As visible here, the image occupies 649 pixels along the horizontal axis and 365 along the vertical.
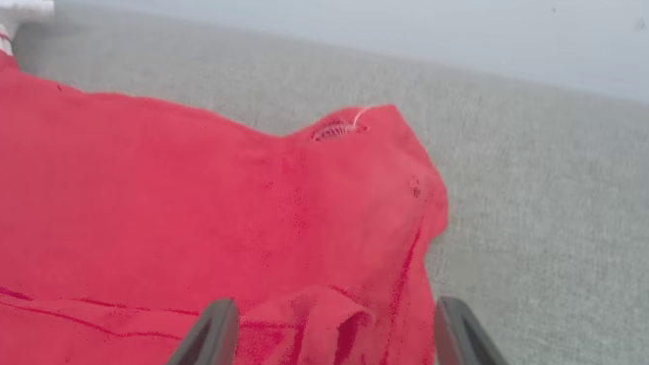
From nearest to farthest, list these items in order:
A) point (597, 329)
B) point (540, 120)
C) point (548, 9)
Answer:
point (597, 329) → point (540, 120) → point (548, 9)

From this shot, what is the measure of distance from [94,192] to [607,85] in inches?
16.73

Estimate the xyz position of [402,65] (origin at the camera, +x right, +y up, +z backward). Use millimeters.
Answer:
(46, 68, -289)

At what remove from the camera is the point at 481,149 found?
0.24 meters

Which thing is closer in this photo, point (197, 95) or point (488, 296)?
point (488, 296)

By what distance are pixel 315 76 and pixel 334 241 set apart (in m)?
0.13

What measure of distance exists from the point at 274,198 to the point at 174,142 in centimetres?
6.4

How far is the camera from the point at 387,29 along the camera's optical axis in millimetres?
451

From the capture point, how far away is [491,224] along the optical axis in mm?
214

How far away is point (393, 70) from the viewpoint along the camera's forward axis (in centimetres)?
28.7

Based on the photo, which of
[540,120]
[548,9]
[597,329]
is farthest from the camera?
[548,9]

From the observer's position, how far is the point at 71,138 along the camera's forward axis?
0.24m

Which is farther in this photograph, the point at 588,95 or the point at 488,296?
the point at 588,95

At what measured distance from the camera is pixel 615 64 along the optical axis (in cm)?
42.0

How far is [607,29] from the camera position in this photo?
1.310ft

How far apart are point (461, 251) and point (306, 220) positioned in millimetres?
68

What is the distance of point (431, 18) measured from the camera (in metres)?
0.43

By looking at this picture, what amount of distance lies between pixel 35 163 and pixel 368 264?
0.551 ft

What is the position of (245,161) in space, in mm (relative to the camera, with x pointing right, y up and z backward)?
(-37, 10, -229)

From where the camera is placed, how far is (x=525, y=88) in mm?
276

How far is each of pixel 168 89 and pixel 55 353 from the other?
0.16 metres

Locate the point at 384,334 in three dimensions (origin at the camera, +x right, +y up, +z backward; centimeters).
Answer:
(2.2, -5.5, -17.3)
